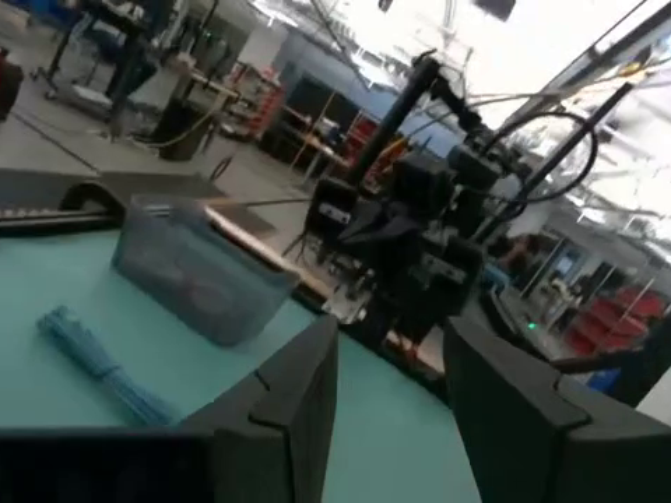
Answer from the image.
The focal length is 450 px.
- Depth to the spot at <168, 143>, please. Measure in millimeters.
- Roughly 4157 mm.
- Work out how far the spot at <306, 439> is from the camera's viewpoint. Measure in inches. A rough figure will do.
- Approximately 3 in.
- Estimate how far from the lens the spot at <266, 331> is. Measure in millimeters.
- Looks like 597 mm.
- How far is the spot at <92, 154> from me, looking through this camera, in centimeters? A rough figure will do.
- 333 cm from the camera.
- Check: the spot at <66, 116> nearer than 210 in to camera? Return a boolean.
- true
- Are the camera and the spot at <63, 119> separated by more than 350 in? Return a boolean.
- false
